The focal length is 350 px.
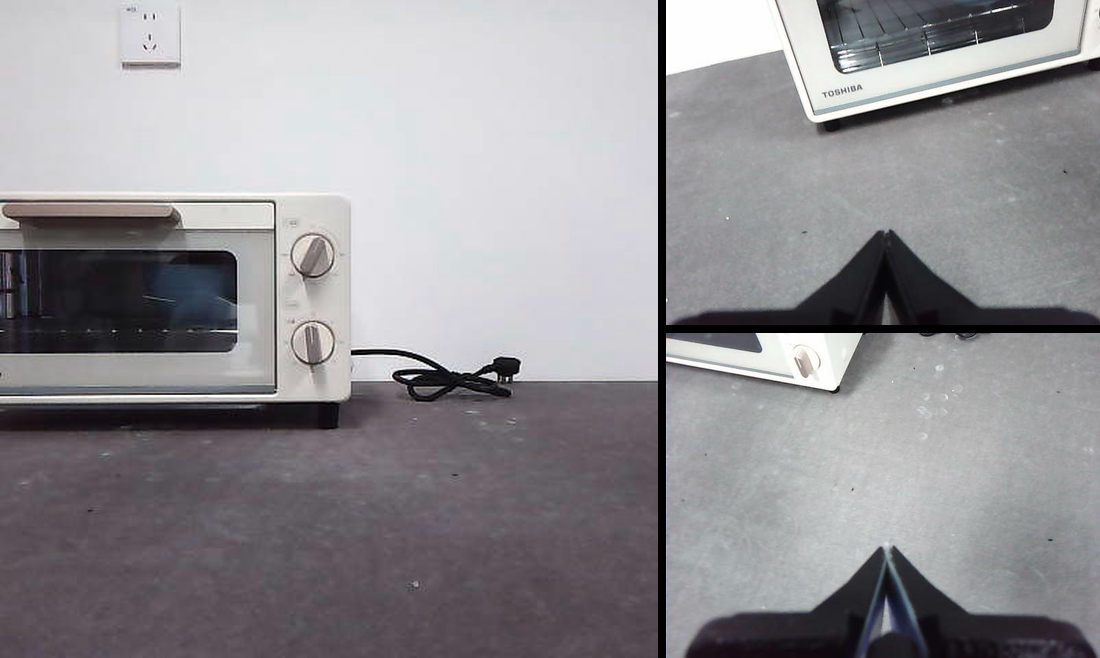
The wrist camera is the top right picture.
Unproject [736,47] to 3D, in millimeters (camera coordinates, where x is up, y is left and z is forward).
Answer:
(224, 283, 687)

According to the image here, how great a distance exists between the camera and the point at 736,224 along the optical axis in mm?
304

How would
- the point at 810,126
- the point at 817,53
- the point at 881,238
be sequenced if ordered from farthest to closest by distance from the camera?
the point at 810,126
the point at 817,53
the point at 881,238

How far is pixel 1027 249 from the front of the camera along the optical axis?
0.233 m

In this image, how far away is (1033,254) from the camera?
0.230 m

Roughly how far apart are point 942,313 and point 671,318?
254 mm

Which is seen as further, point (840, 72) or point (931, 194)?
point (840, 72)

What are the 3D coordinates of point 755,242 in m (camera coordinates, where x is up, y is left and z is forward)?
(-0.065, 0.103, 0.283)

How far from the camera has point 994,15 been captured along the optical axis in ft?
1.142

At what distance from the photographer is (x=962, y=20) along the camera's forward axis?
13.69 inches

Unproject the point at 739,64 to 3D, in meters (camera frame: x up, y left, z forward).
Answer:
(0.186, 0.270, 0.668)

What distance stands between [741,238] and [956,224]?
0.578 feet

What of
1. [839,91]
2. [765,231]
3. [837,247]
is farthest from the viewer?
[839,91]

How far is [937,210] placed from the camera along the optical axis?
10.88 inches

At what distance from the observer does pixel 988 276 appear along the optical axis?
221 millimetres

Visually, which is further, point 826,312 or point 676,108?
point 676,108

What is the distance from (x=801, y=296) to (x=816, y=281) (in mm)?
14

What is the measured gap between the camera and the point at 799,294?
23.6 centimetres

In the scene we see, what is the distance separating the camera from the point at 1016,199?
0.891 feet

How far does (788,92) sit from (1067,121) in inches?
14.55

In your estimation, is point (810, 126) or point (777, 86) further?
point (777, 86)

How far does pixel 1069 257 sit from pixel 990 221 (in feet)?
0.184

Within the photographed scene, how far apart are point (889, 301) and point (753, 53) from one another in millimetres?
687
